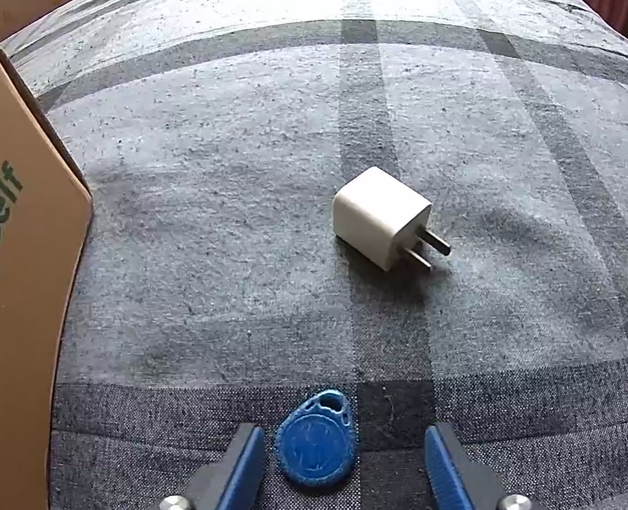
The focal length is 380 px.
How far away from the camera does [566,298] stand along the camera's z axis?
129 mm

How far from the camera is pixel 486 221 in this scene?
15.4cm

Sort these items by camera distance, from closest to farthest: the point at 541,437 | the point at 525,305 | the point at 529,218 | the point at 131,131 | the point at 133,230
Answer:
the point at 541,437, the point at 525,305, the point at 529,218, the point at 133,230, the point at 131,131

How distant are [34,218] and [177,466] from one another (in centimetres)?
12.0

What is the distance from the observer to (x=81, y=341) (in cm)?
14.1

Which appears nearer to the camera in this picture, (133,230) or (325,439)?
(325,439)

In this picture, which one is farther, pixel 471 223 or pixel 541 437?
pixel 471 223

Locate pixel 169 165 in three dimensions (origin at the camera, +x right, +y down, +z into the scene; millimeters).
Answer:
(-79, -51, 194)

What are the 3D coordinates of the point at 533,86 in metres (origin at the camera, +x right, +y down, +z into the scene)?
(0.148, -0.129, 0.219)

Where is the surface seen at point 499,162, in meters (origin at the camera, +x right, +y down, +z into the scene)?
(0.093, -0.051, 0.174)

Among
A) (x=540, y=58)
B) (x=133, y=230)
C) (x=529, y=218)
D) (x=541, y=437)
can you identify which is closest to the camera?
(x=541, y=437)

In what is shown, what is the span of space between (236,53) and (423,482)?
11.87 inches

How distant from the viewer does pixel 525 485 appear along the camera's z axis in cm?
9.3

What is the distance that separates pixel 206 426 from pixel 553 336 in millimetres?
133

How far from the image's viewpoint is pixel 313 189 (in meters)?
0.173

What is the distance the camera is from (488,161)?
0.574ft

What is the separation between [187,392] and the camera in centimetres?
12.5

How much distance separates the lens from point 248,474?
0.291ft

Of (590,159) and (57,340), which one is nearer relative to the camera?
(57,340)

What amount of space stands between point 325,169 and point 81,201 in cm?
12.6

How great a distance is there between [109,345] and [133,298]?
2.3 cm

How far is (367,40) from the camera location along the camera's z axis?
10.16 inches

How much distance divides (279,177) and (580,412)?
0.535 feet
